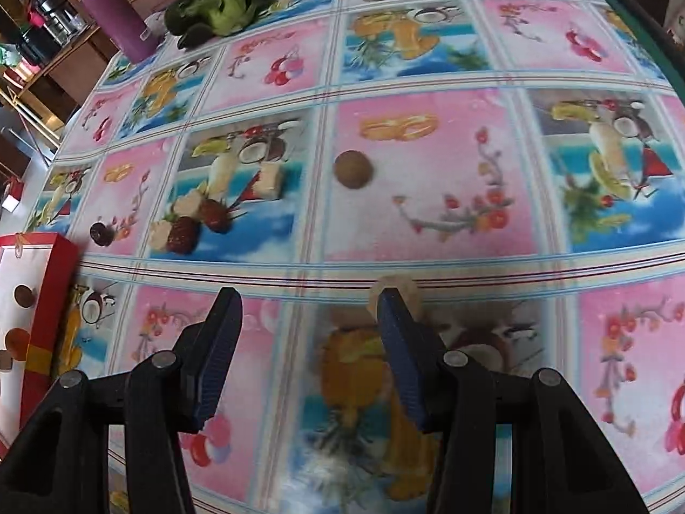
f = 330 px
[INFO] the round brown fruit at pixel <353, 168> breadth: 2.5 cm
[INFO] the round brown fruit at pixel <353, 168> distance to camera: 19.5 cm
